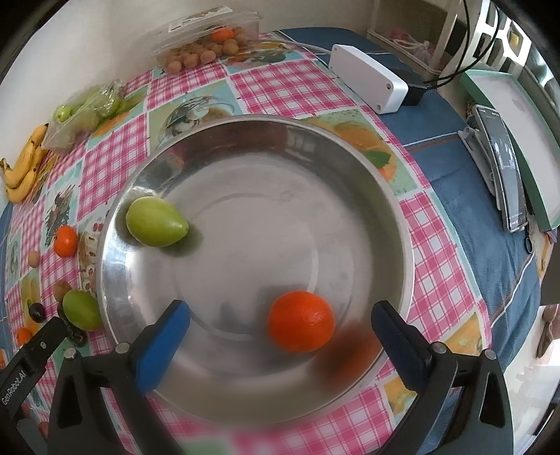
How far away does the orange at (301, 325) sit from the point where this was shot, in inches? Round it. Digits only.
4
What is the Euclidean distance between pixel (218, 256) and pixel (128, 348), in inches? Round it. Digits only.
4
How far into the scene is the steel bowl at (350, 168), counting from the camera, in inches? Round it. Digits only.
6
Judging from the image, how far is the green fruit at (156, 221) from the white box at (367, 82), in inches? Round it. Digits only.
10
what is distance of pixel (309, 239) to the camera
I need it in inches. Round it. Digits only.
6
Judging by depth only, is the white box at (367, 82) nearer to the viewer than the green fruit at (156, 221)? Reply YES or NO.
NO
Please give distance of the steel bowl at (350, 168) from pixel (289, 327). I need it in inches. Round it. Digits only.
5
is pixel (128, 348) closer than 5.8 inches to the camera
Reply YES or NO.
YES
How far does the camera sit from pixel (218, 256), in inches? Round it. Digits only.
6
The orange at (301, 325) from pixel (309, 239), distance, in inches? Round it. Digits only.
3
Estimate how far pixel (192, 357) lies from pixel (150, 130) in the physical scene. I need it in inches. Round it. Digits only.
10
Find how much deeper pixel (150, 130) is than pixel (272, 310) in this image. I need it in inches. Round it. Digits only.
3
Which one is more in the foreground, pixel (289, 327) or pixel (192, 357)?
pixel (289, 327)
